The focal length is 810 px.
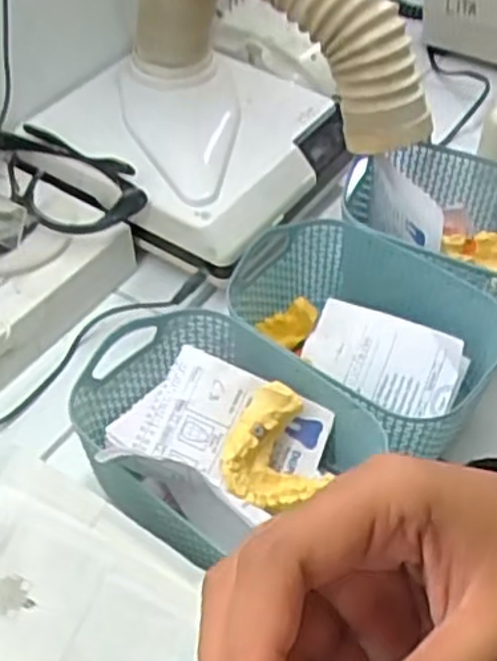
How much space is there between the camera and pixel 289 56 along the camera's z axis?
2.368 feet

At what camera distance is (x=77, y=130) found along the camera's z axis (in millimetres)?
615

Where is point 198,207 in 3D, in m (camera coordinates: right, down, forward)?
(-0.035, -0.086, 0.579)

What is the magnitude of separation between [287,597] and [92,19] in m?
0.66

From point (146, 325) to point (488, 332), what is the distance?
215 millimetres

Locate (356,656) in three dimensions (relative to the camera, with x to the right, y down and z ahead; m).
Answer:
(0.030, 0.089, 0.219)

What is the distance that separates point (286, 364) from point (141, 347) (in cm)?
8.7

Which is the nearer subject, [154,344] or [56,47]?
[154,344]

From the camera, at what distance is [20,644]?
380 millimetres

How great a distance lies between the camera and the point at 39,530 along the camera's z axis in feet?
1.26

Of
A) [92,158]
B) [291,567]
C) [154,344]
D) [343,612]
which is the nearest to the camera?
[291,567]

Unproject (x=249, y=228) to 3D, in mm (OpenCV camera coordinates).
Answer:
(1, -74, 596)

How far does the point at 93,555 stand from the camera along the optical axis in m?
0.39

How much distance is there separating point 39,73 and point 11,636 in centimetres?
55.5

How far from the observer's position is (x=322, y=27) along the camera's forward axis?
1.749 feet

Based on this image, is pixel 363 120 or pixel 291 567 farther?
pixel 363 120

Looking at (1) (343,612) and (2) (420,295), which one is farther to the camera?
(2) (420,295)

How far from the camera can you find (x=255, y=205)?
60.7 centimetres

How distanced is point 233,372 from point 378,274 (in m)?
0.14

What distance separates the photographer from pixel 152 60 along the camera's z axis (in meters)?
0.65

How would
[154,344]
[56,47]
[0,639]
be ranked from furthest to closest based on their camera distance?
[56,47], [154,344], [0,639]

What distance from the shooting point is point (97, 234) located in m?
0.57

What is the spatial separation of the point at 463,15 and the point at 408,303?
0.42 m
